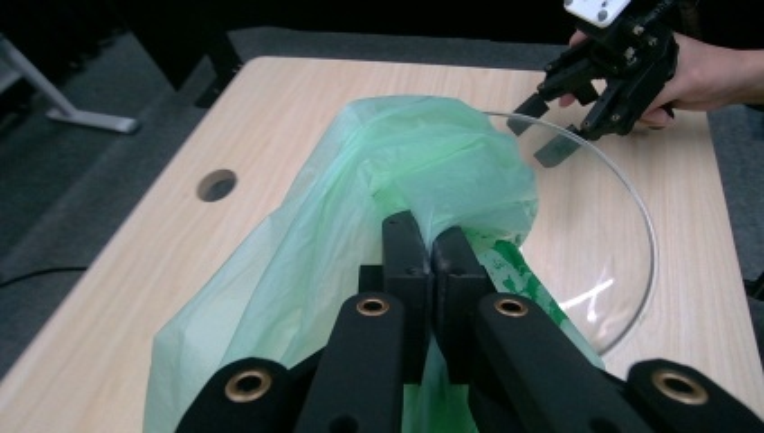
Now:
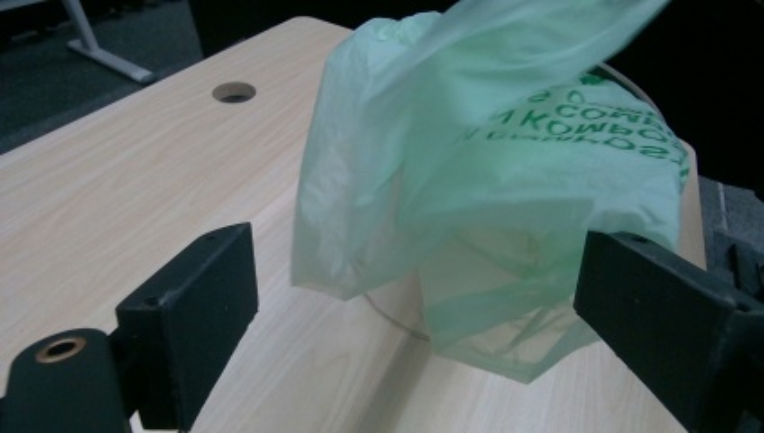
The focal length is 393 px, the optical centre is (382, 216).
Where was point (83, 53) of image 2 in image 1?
[65, 120]
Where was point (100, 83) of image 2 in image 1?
[92, 146]
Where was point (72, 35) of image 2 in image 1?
[48, 105]
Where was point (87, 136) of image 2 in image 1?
[103, 286]
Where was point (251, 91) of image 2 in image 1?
[232, 176]
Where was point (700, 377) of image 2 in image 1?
on the gripper
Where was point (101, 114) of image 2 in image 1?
[107, 255]
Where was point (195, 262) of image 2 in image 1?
on the gripper
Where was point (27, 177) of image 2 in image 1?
[69, 351]
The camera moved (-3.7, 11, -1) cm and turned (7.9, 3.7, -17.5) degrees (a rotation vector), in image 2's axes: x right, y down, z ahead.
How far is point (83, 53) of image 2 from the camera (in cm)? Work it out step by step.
In image 1: (65, 120)
Lens distortion: small
Corrected for the turn = (65, 120) rotated by (-7.9, -3.7, 17.5) degrees = (72, 77)
Shift in y = 77 - 53 = 24 px
Pixels from centre = 77 - 216 = -139 px
Depth = (focal length · move down - pixels from centre · move ahead) / shift = (393 · 11 - (-139) · (-1)) / 24 = (4323 - 139) / 24 = 4184 / 24 = 174.3 cm
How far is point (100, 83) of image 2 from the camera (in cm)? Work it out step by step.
In image 1: (92, 146)
Lens distortion: small
Corrected for the turn = (92, 146) rotated by (-7.9, -3.7, 17.5) degrees = (89, 109)
Shift in y = 109 - 83 = 26 px
Pixels from centre = 109 - 216 = -107 px
Depth = (focal length · move down - pixels from centre · move ahead) / shift = (393 · 11 - (-107) · (-1)) / 26 = (4323 - 107) / 26 = 4216 / 26 = 162.2 cm
